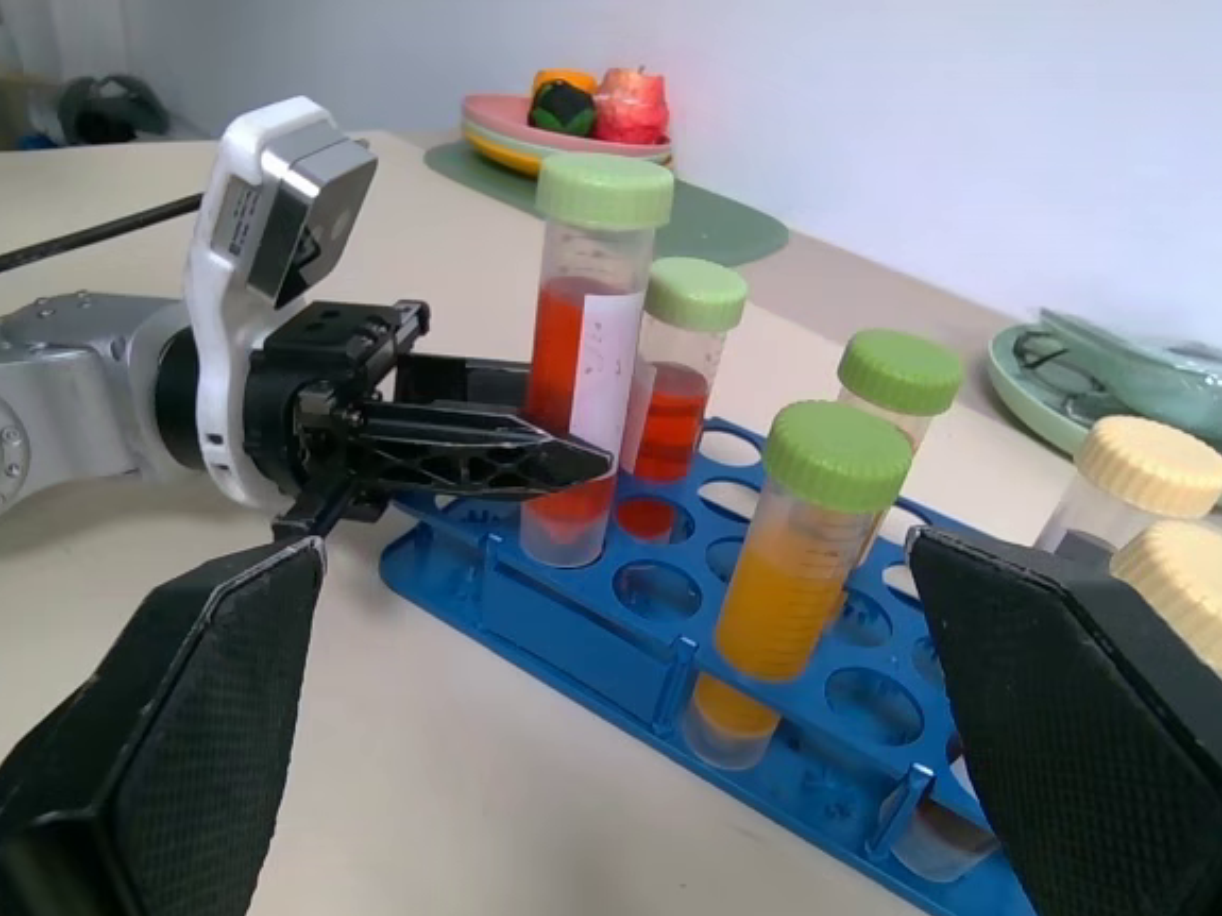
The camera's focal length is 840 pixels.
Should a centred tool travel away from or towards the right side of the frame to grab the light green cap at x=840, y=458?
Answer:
Towards.
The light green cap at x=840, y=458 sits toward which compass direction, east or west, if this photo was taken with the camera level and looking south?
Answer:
West.
